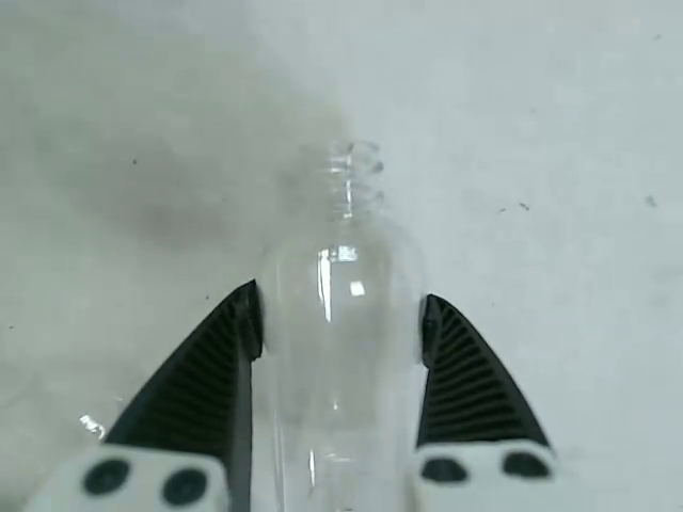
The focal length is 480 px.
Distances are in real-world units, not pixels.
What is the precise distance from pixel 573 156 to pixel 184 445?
0.116m

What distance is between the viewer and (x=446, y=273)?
147 mm

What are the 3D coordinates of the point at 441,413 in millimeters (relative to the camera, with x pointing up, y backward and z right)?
(-30, -93, 17)

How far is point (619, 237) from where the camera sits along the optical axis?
139 millimetres

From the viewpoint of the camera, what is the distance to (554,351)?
15.6 centimetres

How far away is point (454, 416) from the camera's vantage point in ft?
0.301

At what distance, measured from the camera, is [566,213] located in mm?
137

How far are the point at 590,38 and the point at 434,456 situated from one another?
10.3 centimetres

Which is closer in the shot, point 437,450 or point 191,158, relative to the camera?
point 437,450

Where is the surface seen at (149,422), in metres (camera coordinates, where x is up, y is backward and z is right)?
(-0.030, -0.087, -0.036)

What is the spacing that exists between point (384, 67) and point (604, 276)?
0.089 m

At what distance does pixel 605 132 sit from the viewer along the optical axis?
0.415ft

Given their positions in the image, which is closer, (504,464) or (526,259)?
(504,464)

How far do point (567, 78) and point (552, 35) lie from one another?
0.011m

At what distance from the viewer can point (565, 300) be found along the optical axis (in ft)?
0.485

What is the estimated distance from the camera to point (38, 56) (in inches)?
4.97

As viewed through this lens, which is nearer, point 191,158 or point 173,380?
point 173,380
